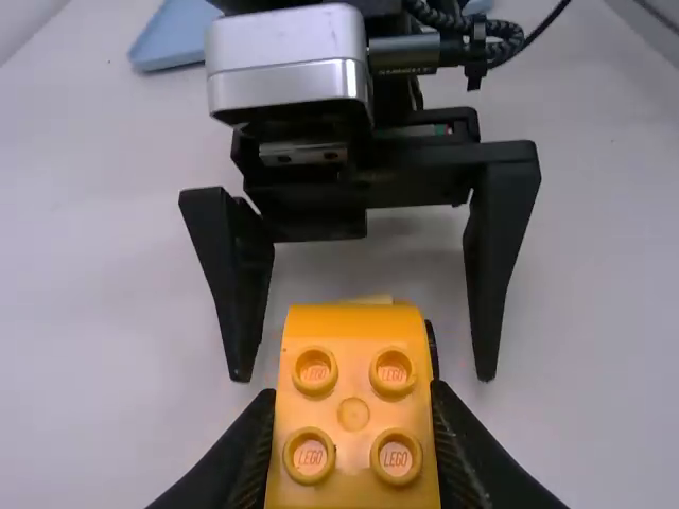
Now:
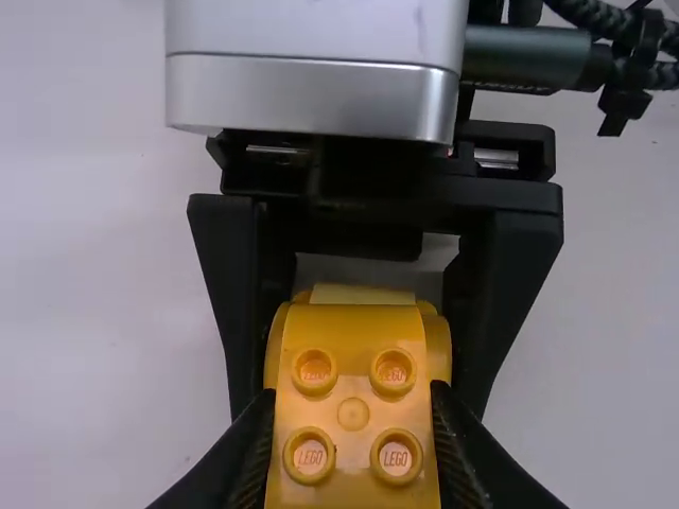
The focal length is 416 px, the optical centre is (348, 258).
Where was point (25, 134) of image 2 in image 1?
[90, 217]
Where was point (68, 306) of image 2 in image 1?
[146, 348]
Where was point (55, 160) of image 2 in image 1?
[117, 234]
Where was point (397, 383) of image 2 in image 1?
moved
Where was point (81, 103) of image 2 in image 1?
[128, 184]
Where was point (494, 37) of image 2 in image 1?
moved
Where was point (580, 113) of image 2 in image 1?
[547, 125]
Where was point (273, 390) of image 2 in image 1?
on the gripper
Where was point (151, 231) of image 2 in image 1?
[201, 280]
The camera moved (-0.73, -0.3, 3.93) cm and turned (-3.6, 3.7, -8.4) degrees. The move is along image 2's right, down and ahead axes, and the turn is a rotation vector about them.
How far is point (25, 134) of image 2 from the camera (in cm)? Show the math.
Match in image 1: (90, 217)
Lens distortion: small
With the camera's turn undone = (90, 217) rotated by (3.6, -3.7, 8.4) degrees = (59, 147)
Parallax in x = 59 - 25 = 34 px
Pixels from centre = 59 - 348 = -289 px
Depth = (focal length * move right - pixels from centre * move ahead) / parallax = (416 * (-0.73) - (-289) * 3.93) / 34 = (-303.68 - (-1135.77)) / 34 = 832.09 / 34 = 24.5 cm
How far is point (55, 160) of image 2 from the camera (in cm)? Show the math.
Match in image 1: (117, 234)
Lens distortion: small
With the camera's turn undone = (117, 234) rotated by (3.6, -3.7, 8.4) degrees = (87, 169)
Parallax in x = 87 - 55 = 32 px
Pixels from centre = 87 - 348 = -261 px
Depth = (focal length * move right - pixels from centre * move ahead) / parallax = (416 * (-0.73) - (-261) * 3.93) / 32 = (-303.68 - (-1025.73)) / 32 = 722.05 / 32 = 22.6 cm
